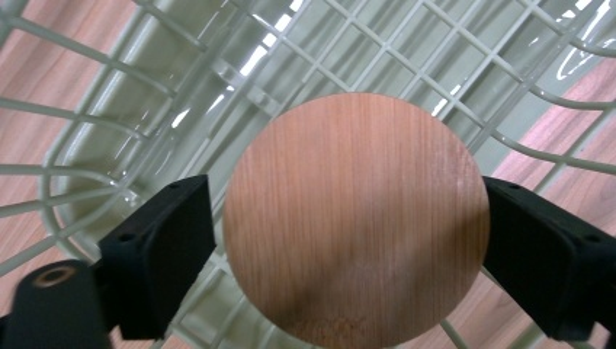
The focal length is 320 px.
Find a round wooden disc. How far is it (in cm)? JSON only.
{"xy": [356, 223], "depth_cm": 8.0}
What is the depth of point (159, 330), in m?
0.07
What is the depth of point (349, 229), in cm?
8.0
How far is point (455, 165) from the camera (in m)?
0.07
